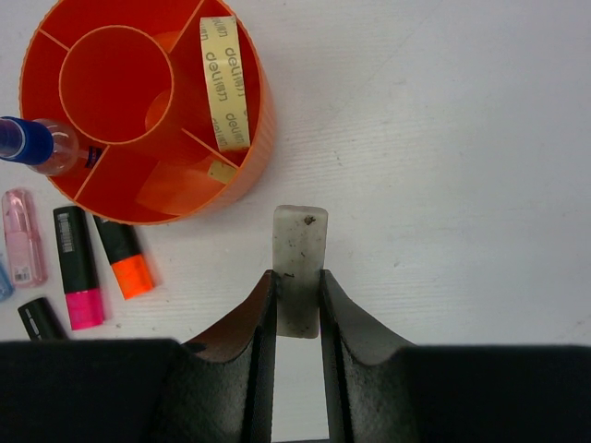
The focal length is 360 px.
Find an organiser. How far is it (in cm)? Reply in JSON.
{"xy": [260, 121], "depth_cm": 20.7}
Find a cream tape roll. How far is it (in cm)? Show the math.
Position in the image: (223, 83)
Endpoints: (206, 85), (243, 81)
Size in pixels = √((243 − 206)² + (85 − 81)²) = 37 px
Physical size ≈ 1.7 cm
Depth = focal length × physical size / size in pixels = 360 × 1.7 / 37 = 16.5 cm
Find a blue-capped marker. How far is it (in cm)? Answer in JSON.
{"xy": [28, 142], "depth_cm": 17.6}
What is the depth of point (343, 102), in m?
0.30
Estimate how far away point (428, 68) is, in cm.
29.4
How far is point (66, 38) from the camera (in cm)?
22.2
